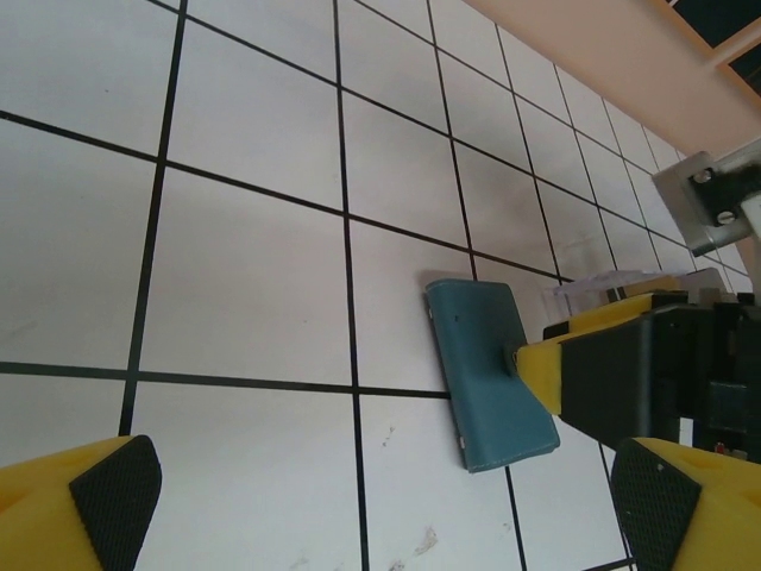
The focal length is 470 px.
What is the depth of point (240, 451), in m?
0.189
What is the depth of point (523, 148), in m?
0.425
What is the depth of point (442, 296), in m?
0.268
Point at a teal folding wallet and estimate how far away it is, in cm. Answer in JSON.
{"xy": [505, 427], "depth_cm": 25.4}
